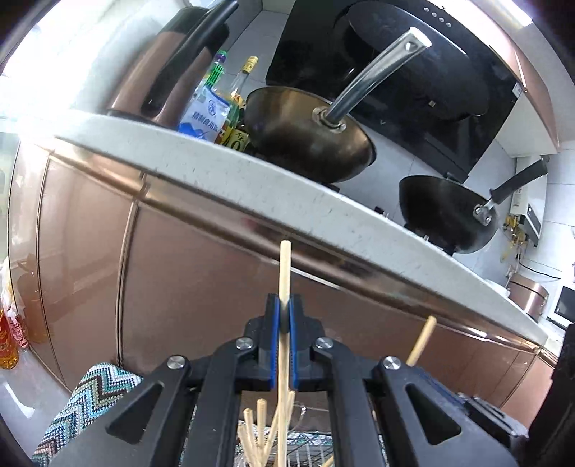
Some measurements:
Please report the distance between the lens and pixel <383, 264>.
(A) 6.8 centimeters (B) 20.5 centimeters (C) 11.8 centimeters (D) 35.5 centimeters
B

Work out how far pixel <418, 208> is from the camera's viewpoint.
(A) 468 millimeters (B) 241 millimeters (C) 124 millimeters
A

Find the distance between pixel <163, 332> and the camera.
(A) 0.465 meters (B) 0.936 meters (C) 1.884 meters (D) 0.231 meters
D

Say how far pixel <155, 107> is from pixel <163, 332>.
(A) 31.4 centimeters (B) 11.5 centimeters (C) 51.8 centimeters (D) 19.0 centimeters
A

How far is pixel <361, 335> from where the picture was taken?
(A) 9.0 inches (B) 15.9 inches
A

